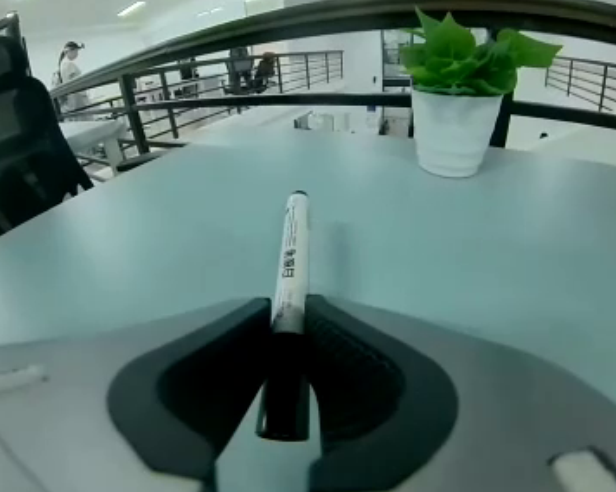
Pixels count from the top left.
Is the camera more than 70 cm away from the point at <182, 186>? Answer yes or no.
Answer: no
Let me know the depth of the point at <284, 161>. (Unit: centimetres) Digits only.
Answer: 36.2
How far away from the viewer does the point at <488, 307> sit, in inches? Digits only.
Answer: 6.3
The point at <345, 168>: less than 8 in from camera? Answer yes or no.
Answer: no
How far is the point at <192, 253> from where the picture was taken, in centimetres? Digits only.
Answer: 22.1
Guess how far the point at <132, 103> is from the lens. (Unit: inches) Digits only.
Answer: 37.4
